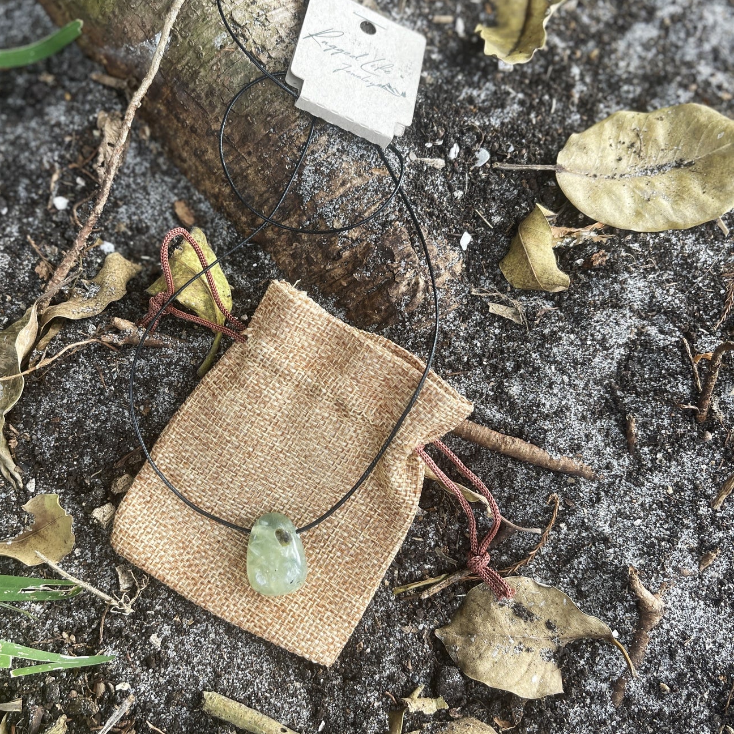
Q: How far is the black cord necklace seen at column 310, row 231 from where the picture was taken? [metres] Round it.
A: 0.37 metres
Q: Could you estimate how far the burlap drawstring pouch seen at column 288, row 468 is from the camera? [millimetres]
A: 353 millimetres
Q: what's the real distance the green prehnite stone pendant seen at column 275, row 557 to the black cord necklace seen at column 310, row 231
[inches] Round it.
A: 5 inches
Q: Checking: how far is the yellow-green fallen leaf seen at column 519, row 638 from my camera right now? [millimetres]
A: 350 millimetres
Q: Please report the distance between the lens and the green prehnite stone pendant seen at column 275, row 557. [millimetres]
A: 331 millimetres
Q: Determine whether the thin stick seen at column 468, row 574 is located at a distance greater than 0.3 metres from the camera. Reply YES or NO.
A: YES
